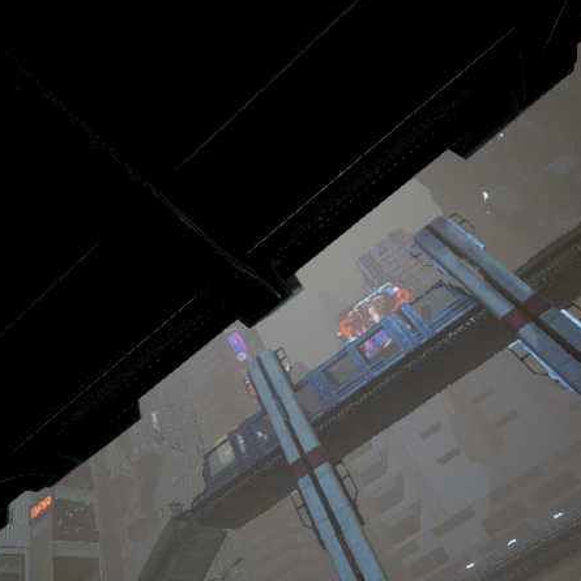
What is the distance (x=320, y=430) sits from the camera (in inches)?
992

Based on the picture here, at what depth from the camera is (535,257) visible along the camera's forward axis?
24.1 m

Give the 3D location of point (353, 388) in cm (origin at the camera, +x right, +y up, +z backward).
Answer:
(381, -620, -2540)

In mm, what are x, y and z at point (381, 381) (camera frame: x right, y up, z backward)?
(5422, -5640, -24807)

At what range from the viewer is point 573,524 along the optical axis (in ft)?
118

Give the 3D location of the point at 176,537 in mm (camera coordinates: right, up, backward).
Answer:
(-7461, -16230, -25545)

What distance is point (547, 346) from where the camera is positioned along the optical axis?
66.1ft

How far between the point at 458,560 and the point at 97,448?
290 feet

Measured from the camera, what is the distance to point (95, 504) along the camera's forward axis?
44393mm

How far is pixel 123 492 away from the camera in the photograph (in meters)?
58.7

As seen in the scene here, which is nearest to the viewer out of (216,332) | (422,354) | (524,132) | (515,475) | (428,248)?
(216,332)

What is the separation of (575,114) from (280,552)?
8032cm

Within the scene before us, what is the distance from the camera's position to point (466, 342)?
24391 mm

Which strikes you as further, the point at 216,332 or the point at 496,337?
the point at 496,337

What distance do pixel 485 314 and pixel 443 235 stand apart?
5523mm

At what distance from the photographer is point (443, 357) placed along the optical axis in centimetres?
2440

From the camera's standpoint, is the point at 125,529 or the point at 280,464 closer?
the point at 280,464

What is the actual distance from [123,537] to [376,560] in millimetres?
50122

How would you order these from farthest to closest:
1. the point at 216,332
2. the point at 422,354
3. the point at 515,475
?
the point at 515,475 > the point at 422,354 > the point at 216,332

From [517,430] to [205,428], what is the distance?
57770 mm

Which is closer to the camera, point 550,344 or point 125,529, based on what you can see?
point 550,344

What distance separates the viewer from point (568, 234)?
2389cm

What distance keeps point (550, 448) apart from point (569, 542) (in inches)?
1712
